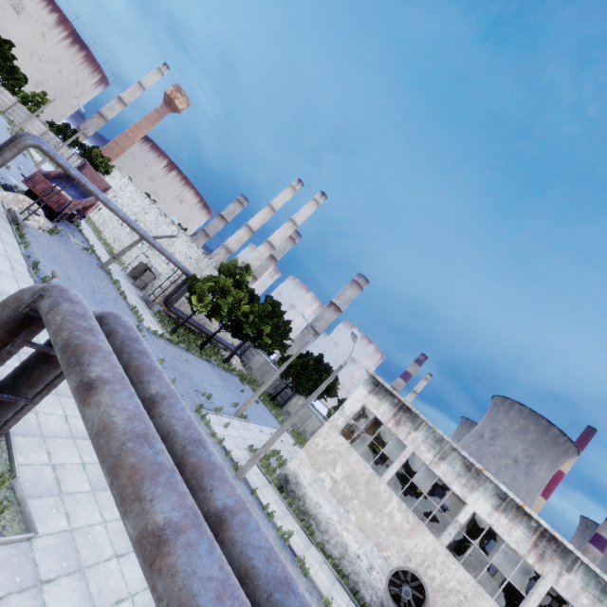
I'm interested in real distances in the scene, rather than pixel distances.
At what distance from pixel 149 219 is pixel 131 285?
36.6 feet

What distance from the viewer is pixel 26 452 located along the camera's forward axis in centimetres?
836

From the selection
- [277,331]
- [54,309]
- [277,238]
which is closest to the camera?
[54,309]

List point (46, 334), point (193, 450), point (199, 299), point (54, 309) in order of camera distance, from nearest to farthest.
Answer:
point (193, 450)
point (54, 309)
point (46, 334)
point (199, 299)

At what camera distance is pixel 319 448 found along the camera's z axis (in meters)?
20.6

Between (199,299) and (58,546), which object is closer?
(58,546)

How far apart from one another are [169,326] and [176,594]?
30.2 metres

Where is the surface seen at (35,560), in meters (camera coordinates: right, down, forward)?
(-5.84, 5.59, 6.61)

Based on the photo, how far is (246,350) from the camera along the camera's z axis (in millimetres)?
51531

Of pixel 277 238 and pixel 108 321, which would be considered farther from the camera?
pixel 277 238

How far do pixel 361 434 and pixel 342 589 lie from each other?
66.1ft

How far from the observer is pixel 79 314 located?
4312 millimetres

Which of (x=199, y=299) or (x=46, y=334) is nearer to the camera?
(x=46, y=334)

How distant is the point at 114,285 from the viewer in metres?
27.3

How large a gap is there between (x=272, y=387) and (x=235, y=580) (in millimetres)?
43162

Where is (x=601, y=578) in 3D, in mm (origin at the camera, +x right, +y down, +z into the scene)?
(14312, 13175, 14562)

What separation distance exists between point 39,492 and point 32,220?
76.1 feet

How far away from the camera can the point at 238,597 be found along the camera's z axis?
2488mm

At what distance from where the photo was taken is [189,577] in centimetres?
245

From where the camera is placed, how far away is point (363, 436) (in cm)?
3672

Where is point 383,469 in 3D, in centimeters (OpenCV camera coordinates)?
(570, 1183, 2158)

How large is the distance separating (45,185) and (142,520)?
3165 cm

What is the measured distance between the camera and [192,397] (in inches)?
822
